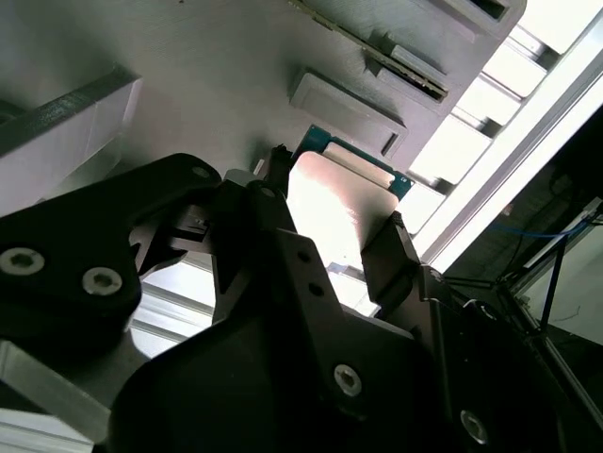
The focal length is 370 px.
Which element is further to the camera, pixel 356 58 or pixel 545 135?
pixel 545 135

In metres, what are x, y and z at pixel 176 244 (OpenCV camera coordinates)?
(-0.035, 0.006, 0.106)

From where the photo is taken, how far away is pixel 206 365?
0.06 metres

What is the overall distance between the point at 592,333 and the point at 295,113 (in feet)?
5.28

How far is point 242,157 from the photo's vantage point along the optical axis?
20.1 cm

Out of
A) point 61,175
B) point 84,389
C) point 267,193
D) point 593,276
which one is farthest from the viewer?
point 593,276

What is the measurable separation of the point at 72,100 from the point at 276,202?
0.304 feet

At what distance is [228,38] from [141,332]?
0.22 metres

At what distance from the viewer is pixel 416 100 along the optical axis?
163mm

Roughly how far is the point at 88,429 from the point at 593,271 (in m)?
1.46

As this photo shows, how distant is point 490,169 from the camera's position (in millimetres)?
213

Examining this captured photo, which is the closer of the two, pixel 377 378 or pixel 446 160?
pixel 377 378

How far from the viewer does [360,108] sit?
175mm

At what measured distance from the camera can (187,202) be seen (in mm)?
103

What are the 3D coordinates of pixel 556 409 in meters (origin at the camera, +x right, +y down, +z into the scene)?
(0.055, 0.040, 0.080)

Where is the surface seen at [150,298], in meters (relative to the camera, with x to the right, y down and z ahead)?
(-0.108, 0.054, 0.268)

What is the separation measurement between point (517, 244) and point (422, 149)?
1.27 m

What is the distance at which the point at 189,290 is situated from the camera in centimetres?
26.3

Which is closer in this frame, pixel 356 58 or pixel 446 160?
pixel 356 58

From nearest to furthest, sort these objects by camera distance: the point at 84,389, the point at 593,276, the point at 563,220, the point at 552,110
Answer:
the point at 84,389
the point at 552,110
the point at 563,220
the point at 593,276

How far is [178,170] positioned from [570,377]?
46.48 inches

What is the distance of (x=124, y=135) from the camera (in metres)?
0.19

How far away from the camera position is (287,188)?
133 mm
